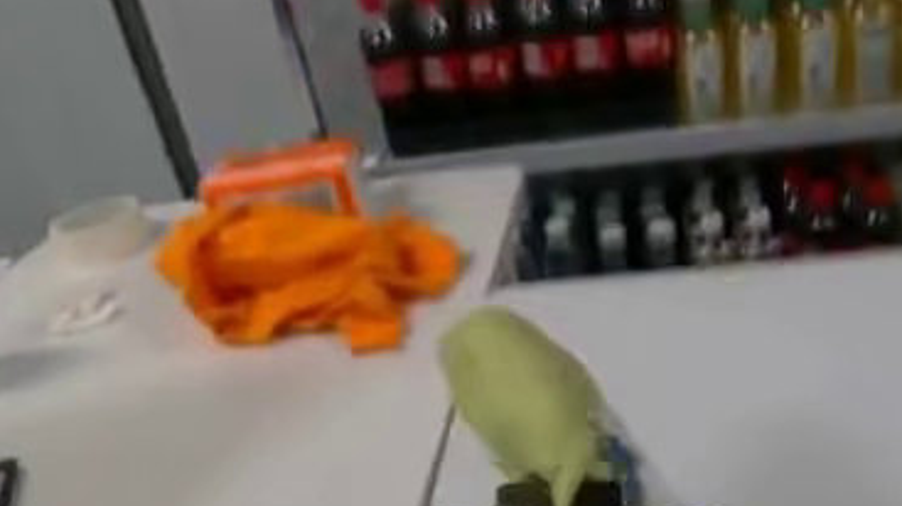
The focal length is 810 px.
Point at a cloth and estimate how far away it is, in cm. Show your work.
Position in the image: (276, 266)
Edges: (158, 268), (447, 284)
Span in pixels = √((447 - 158)² + (284 - 268)²) = 289 px
Real span ≈ 24.2 cm
Distance from the camera = focal length · real span / span in pixels = 810 · 24.2 / 289 = 67.8 cm
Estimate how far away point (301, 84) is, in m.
1.016
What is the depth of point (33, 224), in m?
1.917
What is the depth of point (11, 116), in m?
1.781
